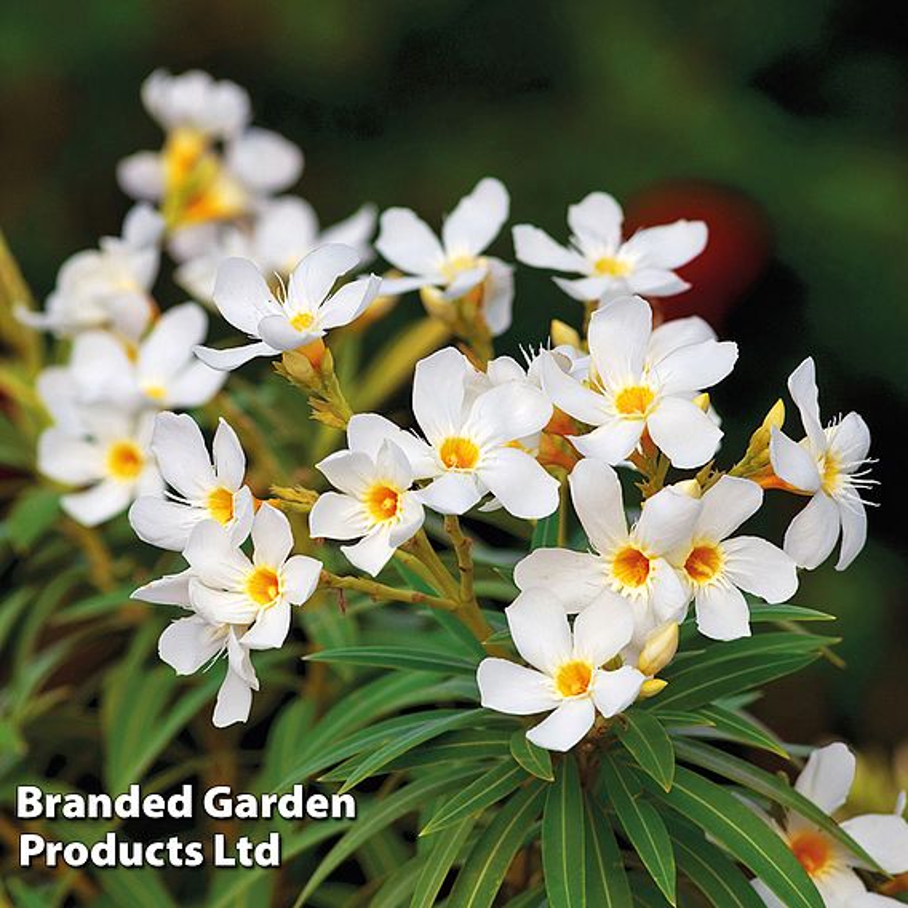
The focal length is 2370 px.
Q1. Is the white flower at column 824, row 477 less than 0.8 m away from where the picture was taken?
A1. Yes.

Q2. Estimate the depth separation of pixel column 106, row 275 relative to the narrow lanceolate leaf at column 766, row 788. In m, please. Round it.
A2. 0.19 m.

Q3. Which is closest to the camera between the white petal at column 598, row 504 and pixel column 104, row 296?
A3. The white petal at column 598, row 504.

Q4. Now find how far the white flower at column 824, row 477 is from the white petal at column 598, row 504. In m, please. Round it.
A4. 0.05 m.

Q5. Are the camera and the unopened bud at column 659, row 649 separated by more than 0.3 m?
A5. Yes.

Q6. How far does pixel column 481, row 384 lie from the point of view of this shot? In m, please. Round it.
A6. 0.48 m.

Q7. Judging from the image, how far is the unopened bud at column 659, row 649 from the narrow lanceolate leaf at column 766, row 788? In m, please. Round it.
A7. 0.05 m.

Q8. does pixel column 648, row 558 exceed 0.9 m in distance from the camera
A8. No.

